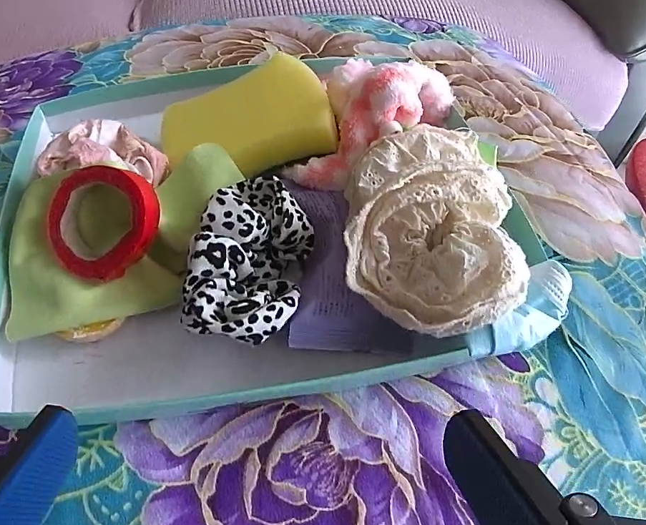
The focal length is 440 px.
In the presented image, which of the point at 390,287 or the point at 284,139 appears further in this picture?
the point at 284,139

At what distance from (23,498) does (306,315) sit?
0.452ft

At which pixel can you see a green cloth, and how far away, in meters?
[55,288], 0.182 meters

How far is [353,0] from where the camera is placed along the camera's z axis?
468 mm

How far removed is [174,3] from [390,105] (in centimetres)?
41.4

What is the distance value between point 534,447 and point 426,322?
9.6 cm

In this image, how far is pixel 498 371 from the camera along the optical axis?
0.206 m

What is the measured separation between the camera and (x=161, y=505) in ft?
0.508

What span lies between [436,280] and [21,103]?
1.195 feet

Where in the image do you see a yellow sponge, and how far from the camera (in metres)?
(249, 116), 0.226 metres

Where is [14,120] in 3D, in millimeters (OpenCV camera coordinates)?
(-252, -124, 288)

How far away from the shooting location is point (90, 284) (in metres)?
0.188

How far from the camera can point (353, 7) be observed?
461 millimetres

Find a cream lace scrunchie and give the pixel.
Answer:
(434, 242)

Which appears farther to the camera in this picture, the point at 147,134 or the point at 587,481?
the point at 147,134

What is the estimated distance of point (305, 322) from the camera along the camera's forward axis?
18.9cm

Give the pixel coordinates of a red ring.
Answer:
(101,222)

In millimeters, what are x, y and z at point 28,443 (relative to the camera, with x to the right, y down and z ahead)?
(-64, 40, 75)

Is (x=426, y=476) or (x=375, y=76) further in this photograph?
(x=375, y=76)

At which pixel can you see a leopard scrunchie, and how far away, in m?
(241,267), 0.189 m

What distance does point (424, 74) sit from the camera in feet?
0.818

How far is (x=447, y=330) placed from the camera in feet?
0.531

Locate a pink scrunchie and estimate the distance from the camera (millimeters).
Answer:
(91, 144), 196 millimeters
